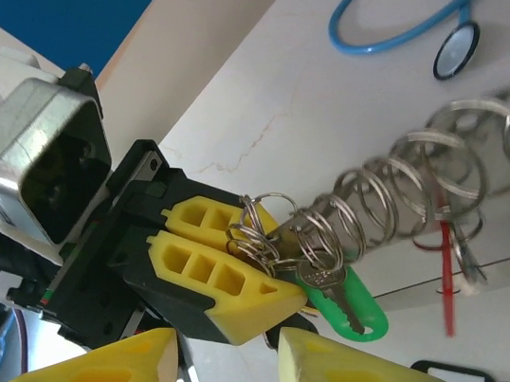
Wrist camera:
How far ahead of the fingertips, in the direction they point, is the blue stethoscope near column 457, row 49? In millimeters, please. I'd say 256 mm.
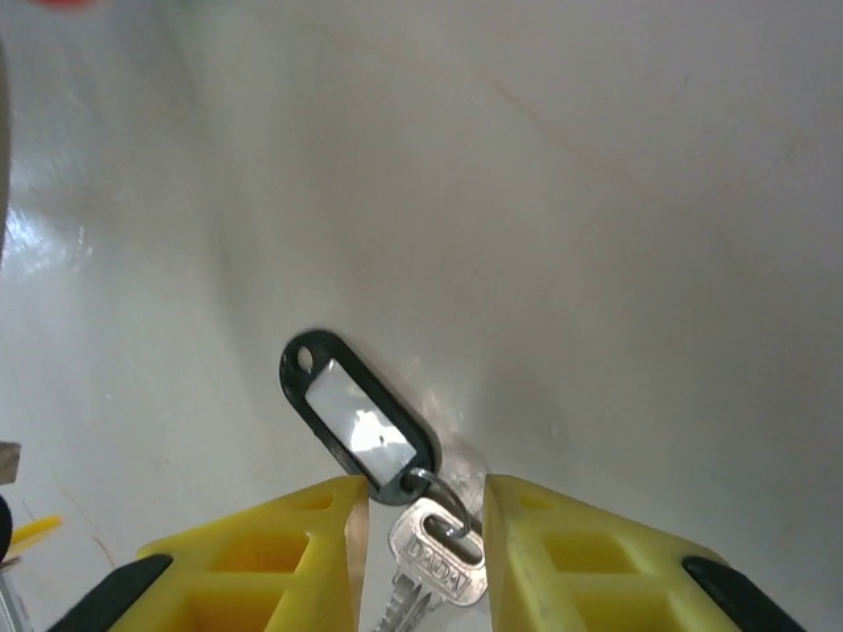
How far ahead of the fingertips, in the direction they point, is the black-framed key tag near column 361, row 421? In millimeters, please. I'd say 30 mm.
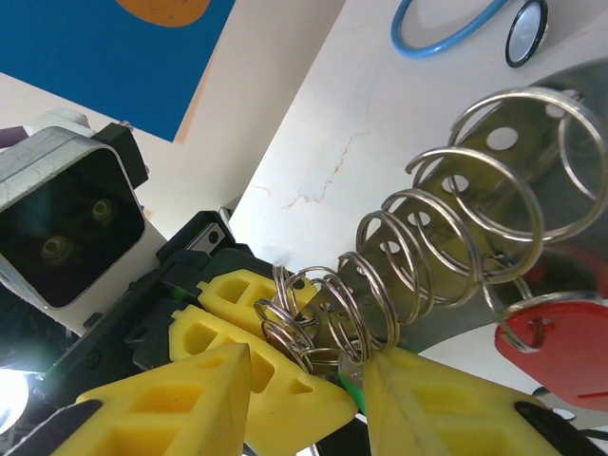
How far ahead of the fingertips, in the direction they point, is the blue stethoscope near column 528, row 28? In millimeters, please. I'd say 234 mm.
